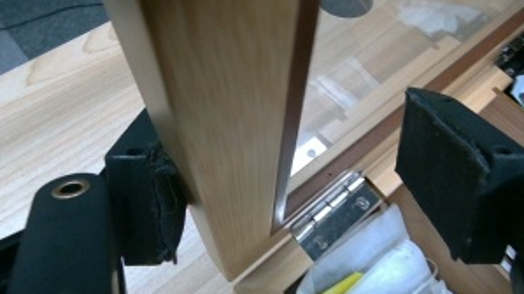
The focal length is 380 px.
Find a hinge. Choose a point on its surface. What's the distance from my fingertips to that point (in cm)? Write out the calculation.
Where the fingertips would meet: at (307, 148), depth ≈ 11.2 cm
Hinge: at (349, 200), depth ≈ 14.8 cm
Ahead = object depth − fingertip depth = 14.8 − 11.2 = 3.6 cm
Right of the fingertips ≈ 2.0 cm
Down from the fingertips ≈ 2.3 cm
Straight-line distance = √(ahead² + right² + down²) = √(3.6² + 2.0² + 2.3²) = 4.7 cm
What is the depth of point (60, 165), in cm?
22.0
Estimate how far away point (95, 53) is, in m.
0.261
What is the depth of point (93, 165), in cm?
22.2
